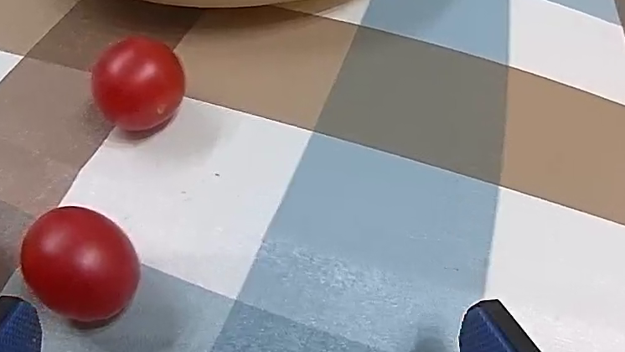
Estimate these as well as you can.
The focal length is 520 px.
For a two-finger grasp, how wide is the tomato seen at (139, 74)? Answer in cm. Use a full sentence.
The breadth of the tomato seen at (139, 74) is about 3.0 cm.
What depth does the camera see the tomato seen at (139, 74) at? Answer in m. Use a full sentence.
Measured from the camera, the tomato seen at (139, 74) is 0.156 m away.
